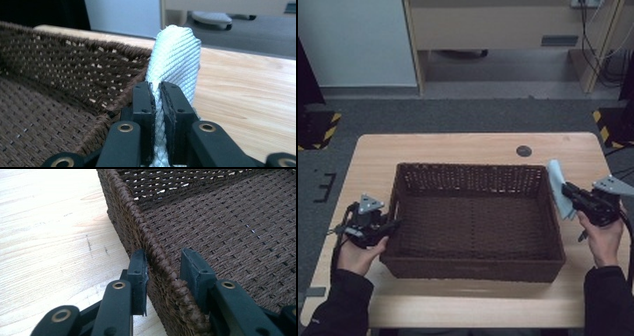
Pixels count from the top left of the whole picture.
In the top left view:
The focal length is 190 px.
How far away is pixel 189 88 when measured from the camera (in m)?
0.15

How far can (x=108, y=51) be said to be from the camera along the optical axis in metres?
0.24

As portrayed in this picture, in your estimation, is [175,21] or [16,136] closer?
[16,136]

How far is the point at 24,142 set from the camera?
250 millimetres

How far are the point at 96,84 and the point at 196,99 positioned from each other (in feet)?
0.51

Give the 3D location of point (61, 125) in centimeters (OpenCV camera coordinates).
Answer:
(-12.5, 6.1, 26.9)

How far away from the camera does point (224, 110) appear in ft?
0.92

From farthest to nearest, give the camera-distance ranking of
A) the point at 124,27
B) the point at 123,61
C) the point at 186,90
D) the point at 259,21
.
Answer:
the point at 259,21 → the point at 124,27 → the point at 123,61 → the point at 186,90

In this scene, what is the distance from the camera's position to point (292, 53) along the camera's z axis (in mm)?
1456

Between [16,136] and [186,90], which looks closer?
[186,90]

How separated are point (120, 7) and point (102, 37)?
3.947ft

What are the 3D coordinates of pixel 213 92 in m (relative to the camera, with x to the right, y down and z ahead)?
(0.105, 0.014, 0.313)

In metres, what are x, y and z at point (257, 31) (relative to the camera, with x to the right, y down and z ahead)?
(0.991, -0.467, 1.769)

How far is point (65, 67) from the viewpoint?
0.950 feet

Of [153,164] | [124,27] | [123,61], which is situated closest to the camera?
[153,164]

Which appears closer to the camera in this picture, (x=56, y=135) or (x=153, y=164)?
(x=153, y=164)

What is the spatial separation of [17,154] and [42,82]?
0.473 feet

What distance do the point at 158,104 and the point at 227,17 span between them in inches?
78.73

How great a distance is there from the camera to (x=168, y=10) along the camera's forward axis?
5.191ft

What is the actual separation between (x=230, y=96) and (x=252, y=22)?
196.3 centimetres

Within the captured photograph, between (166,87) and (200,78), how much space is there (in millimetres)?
258

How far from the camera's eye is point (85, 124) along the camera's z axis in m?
0.27

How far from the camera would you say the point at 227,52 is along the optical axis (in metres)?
0.40
